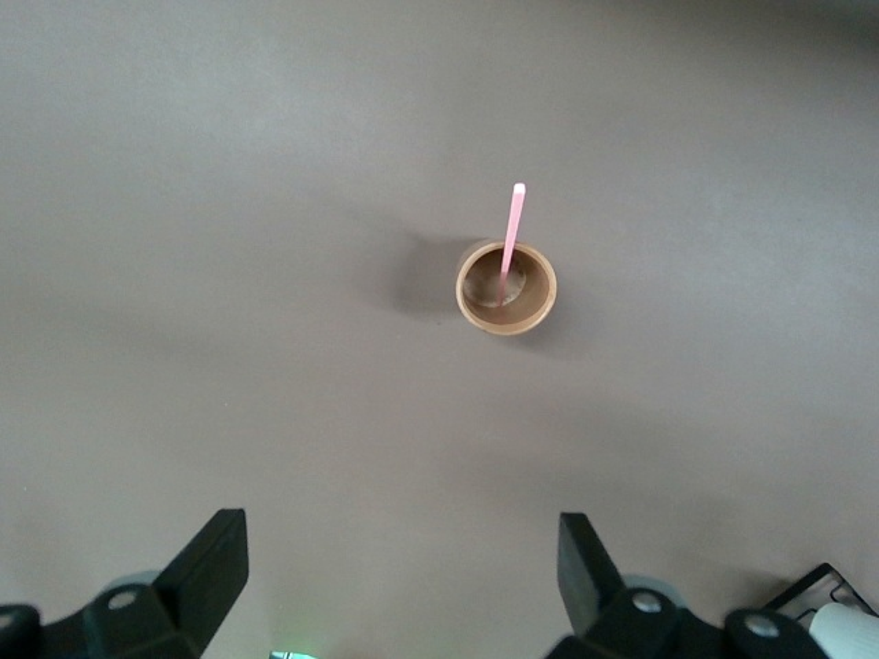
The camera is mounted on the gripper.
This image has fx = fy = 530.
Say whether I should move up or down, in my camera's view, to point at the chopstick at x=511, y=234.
up
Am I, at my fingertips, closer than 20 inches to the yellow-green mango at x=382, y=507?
not in the image
